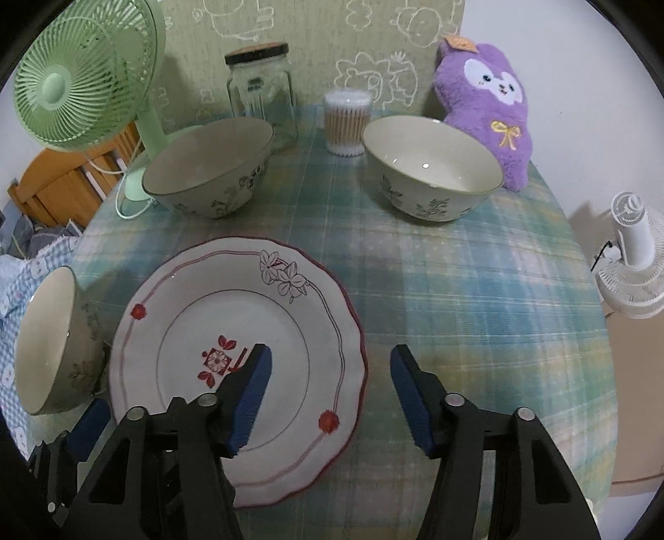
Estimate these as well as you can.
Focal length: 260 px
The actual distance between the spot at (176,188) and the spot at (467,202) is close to 253 mm.
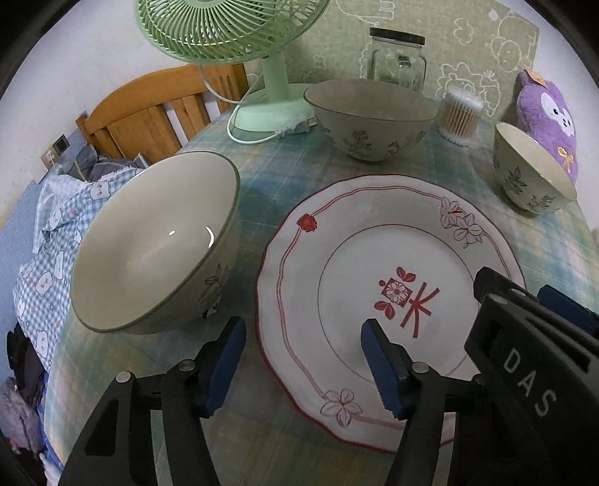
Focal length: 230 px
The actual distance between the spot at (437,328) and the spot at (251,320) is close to 121 mm.
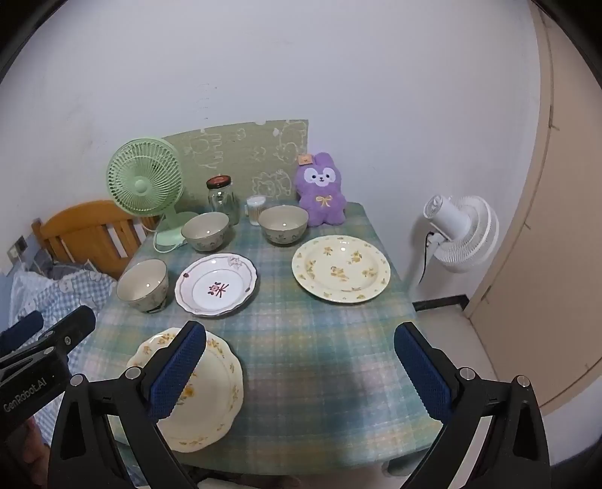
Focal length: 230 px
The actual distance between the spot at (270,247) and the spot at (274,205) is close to 216 mm.
